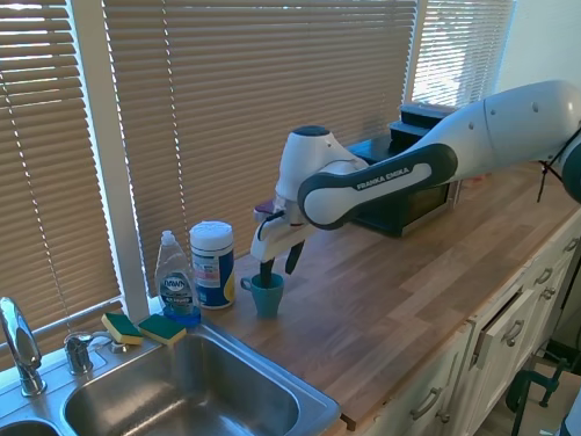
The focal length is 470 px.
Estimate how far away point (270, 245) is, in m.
0.924
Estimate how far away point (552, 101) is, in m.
0.623
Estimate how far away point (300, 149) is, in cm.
84.0
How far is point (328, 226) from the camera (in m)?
0.796
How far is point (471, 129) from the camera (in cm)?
67.9
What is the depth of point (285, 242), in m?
0.967
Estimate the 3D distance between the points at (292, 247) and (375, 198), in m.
0.331
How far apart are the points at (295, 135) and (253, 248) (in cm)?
23.1
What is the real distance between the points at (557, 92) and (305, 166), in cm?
38.7
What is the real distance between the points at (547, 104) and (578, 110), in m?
0.041
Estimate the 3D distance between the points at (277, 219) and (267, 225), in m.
0.032
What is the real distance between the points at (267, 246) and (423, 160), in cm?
33.5
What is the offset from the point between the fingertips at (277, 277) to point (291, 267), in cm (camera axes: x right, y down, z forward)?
3.3, -2.4, 1.3
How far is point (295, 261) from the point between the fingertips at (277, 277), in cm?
5.4
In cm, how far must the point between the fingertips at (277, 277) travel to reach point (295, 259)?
5.8
